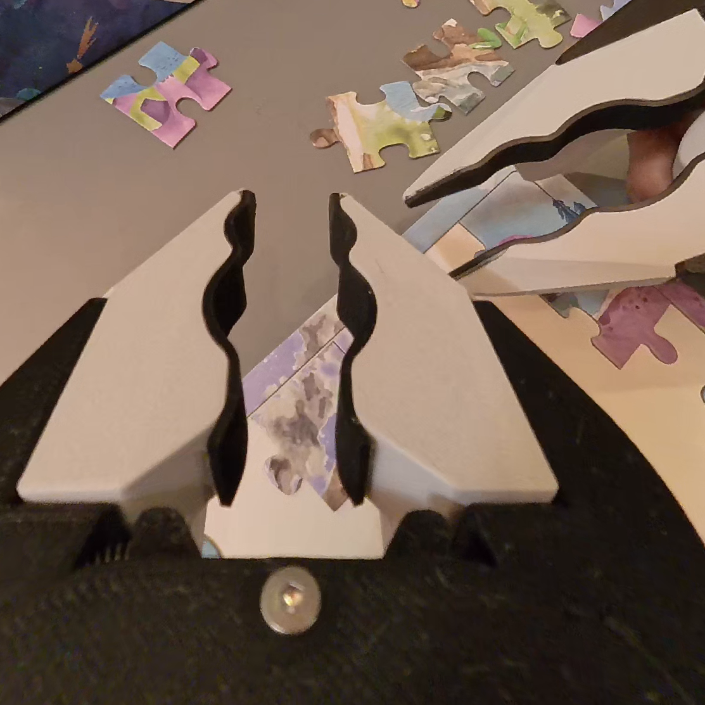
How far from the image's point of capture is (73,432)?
0.232 feet

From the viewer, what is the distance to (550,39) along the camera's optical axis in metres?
0.272

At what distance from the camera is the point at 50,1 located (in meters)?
0.184

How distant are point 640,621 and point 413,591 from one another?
0.94 inches

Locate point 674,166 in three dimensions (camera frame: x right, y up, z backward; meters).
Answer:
(0.113, 0.067, -0.183)

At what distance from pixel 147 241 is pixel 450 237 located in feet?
0.455

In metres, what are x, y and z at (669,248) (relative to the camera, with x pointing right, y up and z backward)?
(0.086, 0.030, -0.147)

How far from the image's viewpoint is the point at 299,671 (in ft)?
0.170

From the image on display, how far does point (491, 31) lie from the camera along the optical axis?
0.879ft

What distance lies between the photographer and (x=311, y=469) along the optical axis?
211 millimetres

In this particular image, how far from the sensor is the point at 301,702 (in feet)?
0.165

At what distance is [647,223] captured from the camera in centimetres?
14.8

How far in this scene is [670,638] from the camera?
0.061 m

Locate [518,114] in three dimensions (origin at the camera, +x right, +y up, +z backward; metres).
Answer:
(0.054, 0.078, -0.160)
